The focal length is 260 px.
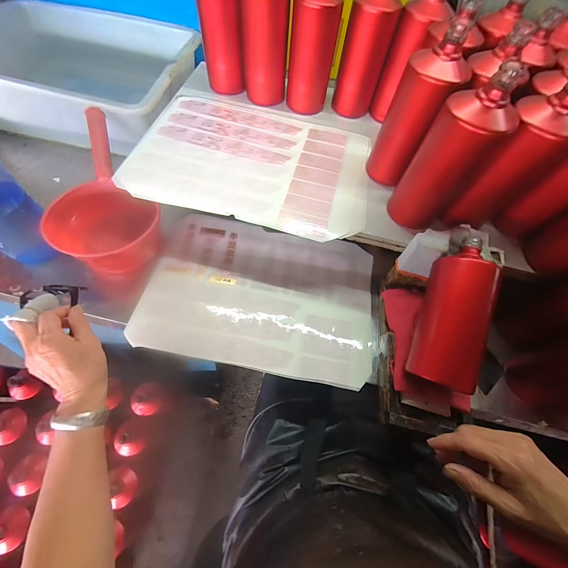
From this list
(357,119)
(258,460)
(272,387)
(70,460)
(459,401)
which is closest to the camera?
(70,460)

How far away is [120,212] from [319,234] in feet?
1.292

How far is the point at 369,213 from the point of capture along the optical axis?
430 mm

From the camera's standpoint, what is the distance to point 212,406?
0.835m

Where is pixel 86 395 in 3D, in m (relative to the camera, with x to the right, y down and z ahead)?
(-0.237, 0.134, 0.313)

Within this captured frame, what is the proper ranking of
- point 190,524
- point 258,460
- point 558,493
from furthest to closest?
point 190,524, point 258,460, point 558,493

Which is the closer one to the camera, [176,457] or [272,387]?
[272,387]

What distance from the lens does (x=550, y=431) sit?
43.1 centimetres

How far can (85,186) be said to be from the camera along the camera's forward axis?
1.521 feet

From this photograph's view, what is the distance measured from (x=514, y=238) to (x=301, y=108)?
465mm

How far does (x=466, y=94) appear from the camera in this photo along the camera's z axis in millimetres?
290

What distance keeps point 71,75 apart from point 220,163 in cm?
73.6

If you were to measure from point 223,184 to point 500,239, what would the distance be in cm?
48.3

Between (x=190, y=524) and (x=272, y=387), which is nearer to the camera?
(x=272, y=387)

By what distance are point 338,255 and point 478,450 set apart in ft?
1.136

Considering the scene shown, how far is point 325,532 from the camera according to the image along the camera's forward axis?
24.9 centimetres

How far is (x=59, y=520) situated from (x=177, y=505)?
606 millimetres

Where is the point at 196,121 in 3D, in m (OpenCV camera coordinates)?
(-0.170, -0.317, 0.507)

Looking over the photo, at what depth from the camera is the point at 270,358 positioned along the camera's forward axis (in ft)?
1.373

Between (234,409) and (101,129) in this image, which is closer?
(101,129)

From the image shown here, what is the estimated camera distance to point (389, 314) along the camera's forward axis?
432 mm

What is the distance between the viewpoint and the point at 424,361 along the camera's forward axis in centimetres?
34.6

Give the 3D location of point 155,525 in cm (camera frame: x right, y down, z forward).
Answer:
(-34.8, 65.8, 70.8)
